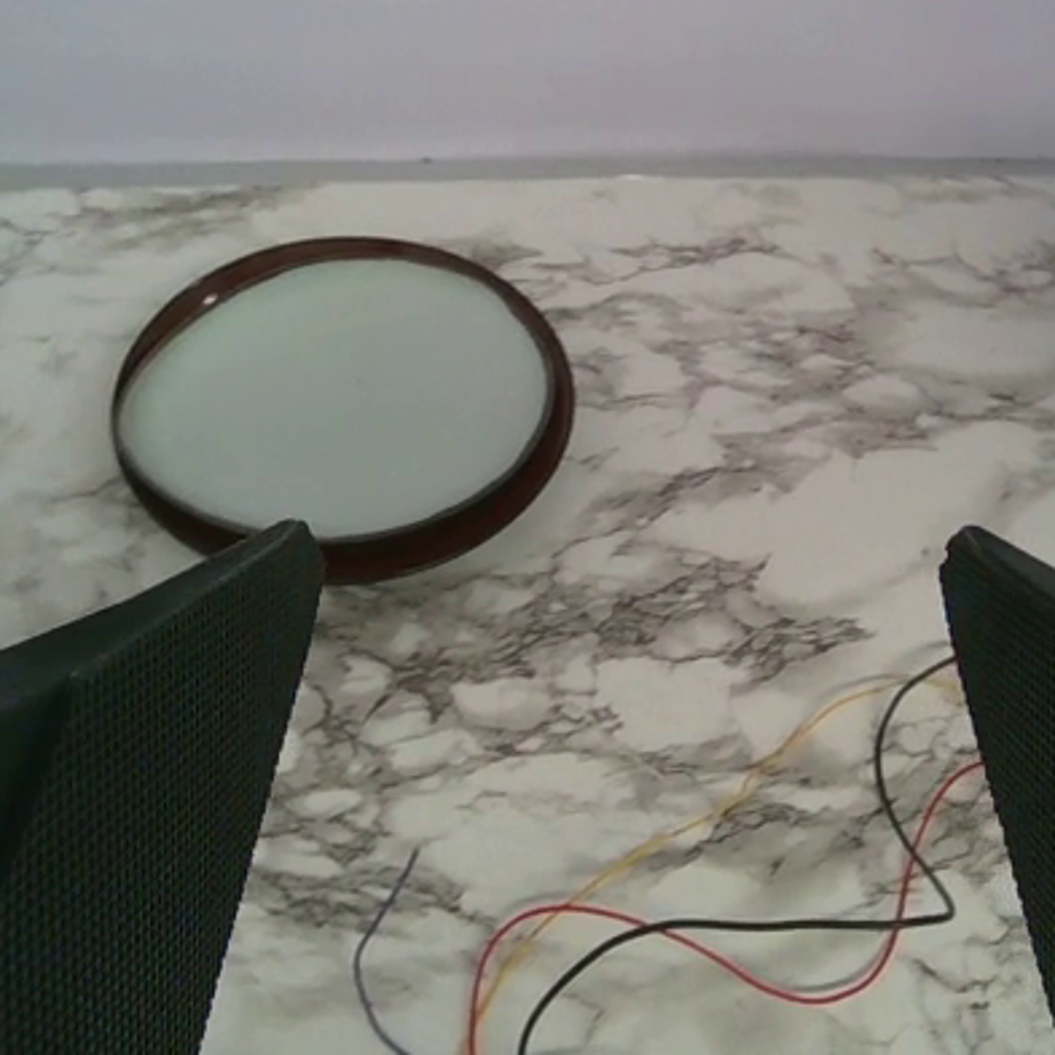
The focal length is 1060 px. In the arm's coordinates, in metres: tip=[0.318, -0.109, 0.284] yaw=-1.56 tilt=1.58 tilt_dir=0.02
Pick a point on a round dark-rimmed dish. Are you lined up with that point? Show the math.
Round dark-rimmed dish: pixel (379, 557)
Spot straight below the gripper: (502, 985)
Gap right in the picture ≈ -0.064 m
Gap up in the picture ≈ 0.150 m
Picture right, in the arm's axes = (cos(yaw), sin(yaw)) = (cos(-1.56), sin(-1.56)) = (0.011, -1.000)
Picture up, in the arm's axes = (-sin(yaw), cos(yaw)) = (1.000, 0.011)
Move = gap right · picture right + gap up · picture up = -0.064 · (0.011, -1.000) + 0.150 · (1.000, 0.011) = (0.149, 0.066) m
New position = tip + move = (0.318, -0.109) + (0.149, 0.066) = (0.467, -0.043) m
Distance to move = √(0.149² + 0.066²) = 0.163 m
Lined up (within 0.02 m)? 0.163 ≥ 0.02, so no
